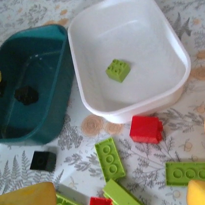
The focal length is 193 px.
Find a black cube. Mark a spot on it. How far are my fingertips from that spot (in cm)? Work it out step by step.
Where the fingertips would meet: at (121, 190), depth ≈ 9.3 cm
Black cube: at (42, 161), depth ≈ 31.0 cm
Ahead = object depth - fingertip depth = 31.0 - 9.3 = 21.7 cm
Right of the fingertips ≈ -12.5 cm
Down from the fingertips ≈ 3.5 cm
Straight-line distance = √(ahead² + right² + down²) = √(21.7² + (-12.5)² + 3.5²) = 25.3 cm
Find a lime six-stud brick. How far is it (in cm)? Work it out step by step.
Pixel: (110, 158)
Opposite edges: (103, 140), (116, 179)
Size in the image = √((116 - 103)² + (179 - 140)²) = 41 px
Physical size ≈ 6.4 cm
Distance = focal length × physical size / size in the image = 193 × 6.4 / 41 = 30.1 cm
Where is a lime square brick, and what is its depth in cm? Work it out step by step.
Pixel: (118, 70)
Opposite edges: (109, 65), (127, 75)
Size in the image = √((127 - 109)² + (75 - 65)²) = 21 px
Physical size ≈ 3.7 cm
Distance = focal length × physical size / size in the image = 193 × 3.7 / 21 = 34.0 cm
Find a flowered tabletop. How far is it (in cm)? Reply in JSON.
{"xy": [196, 20], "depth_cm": 36.6}
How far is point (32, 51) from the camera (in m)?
0.438
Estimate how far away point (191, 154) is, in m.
0.271
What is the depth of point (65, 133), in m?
0.345
